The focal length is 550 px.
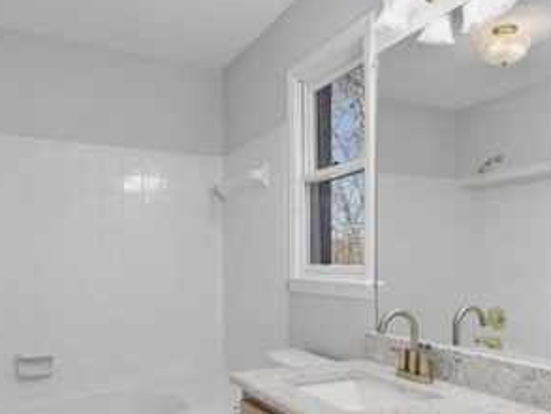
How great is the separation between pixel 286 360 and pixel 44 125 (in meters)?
1.95

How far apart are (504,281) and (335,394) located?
0.64 metres

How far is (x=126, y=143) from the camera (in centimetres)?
343

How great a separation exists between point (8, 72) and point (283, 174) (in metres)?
1.62

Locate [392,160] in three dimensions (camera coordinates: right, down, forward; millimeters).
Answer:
(430, -162, 1988)

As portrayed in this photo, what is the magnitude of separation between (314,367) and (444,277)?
53 centimetres

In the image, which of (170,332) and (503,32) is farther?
(170,332)

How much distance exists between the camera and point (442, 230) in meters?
1.76

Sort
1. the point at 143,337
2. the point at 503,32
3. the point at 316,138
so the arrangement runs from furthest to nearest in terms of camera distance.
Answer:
the point at 143,337 → the point at 316,138 → the point at 503,32

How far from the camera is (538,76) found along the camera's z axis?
1.42m

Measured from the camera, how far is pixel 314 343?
2446 millimetres

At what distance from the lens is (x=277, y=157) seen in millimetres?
2883

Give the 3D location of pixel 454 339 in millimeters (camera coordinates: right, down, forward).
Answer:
(557, 412, 1631)

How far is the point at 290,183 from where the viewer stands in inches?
107

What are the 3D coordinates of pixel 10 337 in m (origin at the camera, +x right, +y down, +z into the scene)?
(-1.41, 0.71, 3.02)

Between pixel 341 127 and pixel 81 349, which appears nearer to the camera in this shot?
pixel 341 127

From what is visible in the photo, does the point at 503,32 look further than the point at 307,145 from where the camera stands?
No

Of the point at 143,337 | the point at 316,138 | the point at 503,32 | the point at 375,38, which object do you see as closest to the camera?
the point at 503,32

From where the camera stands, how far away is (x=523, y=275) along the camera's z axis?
4.72 ft

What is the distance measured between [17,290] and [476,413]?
261 cm

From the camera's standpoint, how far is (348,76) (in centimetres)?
243

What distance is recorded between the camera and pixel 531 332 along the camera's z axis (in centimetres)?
139

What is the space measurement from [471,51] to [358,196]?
2.55 feet
